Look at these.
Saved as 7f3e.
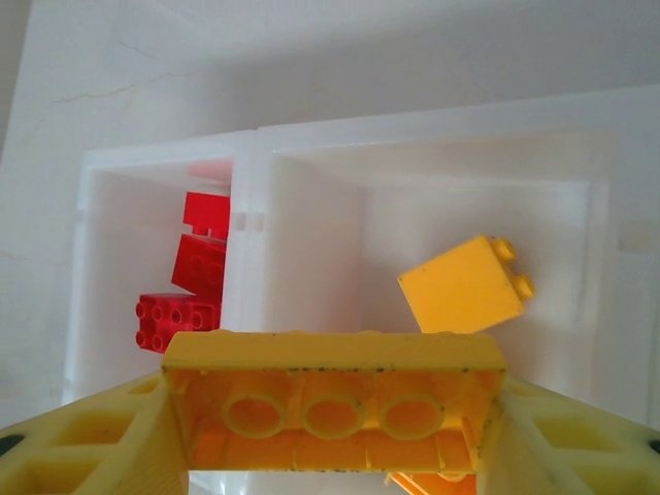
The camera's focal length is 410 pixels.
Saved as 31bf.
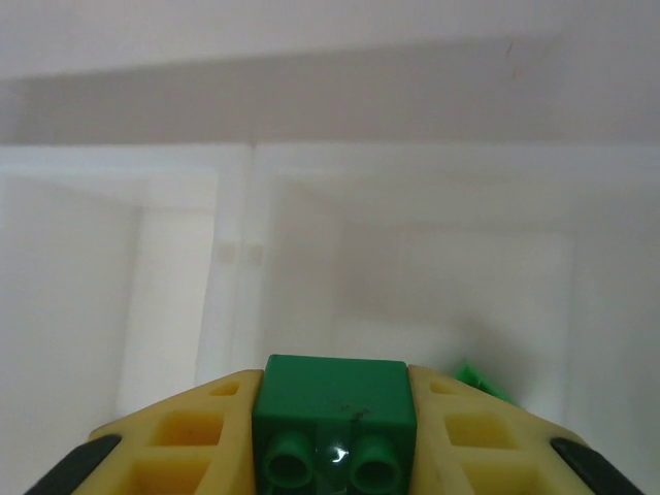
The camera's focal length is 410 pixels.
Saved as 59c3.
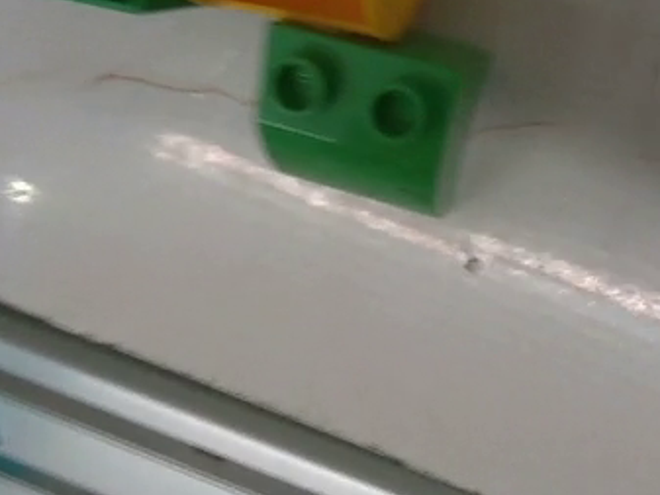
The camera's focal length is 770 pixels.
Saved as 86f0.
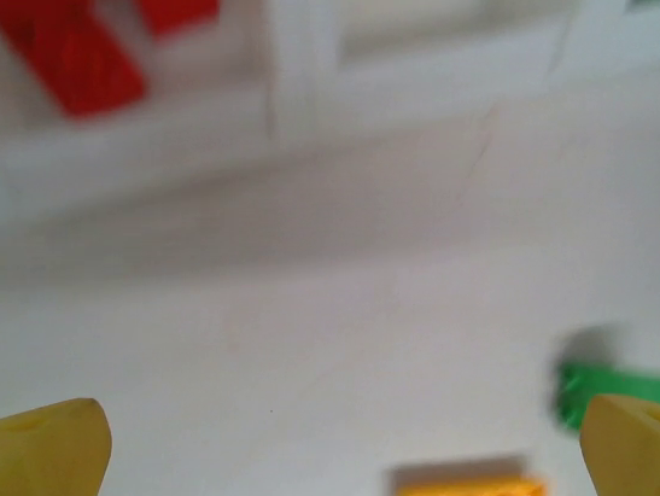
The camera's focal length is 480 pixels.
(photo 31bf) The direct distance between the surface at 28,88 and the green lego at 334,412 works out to 12.5 inches.
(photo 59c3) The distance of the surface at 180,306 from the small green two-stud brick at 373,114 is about 3.3 inches.
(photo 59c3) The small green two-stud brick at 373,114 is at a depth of 4.7 inches.
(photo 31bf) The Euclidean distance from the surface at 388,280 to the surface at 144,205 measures 5.3 inches.
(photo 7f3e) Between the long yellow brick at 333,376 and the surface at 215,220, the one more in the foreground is the long yellow brick at 333,376.
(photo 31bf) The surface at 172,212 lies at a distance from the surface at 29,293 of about 3.0 inches.
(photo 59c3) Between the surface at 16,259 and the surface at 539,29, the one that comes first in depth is the surface at 539,29.
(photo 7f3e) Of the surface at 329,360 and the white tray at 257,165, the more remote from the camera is the white tray at 257,165.
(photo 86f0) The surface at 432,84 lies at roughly 7.2 inches from the camera.
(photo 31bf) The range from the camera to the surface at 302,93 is 8.2 inches.
